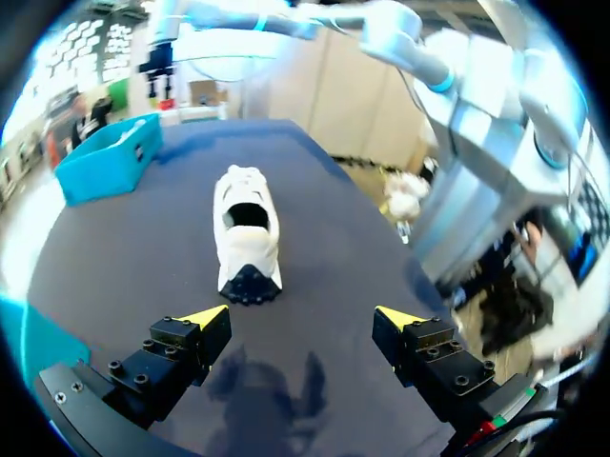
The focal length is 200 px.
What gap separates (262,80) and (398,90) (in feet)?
5.49

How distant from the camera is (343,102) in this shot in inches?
77.00

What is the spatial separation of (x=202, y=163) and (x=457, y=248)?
34.64 inches

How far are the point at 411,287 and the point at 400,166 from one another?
9.834 ft

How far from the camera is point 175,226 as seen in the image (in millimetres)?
338

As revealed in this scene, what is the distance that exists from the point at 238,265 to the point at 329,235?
0.736ft

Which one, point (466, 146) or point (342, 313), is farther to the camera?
point (466, 146)

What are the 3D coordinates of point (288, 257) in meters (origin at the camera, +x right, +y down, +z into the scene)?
(-0.025, 0.041, 0.341)

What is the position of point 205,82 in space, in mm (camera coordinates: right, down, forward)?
(-814, -1259, 1179)

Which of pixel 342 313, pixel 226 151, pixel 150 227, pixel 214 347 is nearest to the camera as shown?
pixel 214 347

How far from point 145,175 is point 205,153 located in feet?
0.70

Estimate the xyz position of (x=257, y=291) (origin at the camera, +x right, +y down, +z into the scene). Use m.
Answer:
(-0.059, 0.077, 0.252)

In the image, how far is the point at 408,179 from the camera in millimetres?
2133

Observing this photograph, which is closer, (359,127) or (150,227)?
(150,227)

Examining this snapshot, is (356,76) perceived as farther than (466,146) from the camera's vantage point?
Yes

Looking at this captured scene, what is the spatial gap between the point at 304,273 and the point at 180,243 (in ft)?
0.74

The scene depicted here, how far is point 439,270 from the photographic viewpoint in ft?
2.11

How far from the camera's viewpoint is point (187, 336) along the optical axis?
0.06 m

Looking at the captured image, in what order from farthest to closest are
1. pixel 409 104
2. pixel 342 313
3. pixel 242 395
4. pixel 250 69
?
1. pixel 409 104
2. pixel 250 69
3. pixel 342 313
4. pixel 242 395

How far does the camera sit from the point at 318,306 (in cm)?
28.5

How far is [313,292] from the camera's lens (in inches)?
11.82

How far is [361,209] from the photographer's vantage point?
48.9 cm

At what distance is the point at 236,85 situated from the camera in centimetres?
152.4
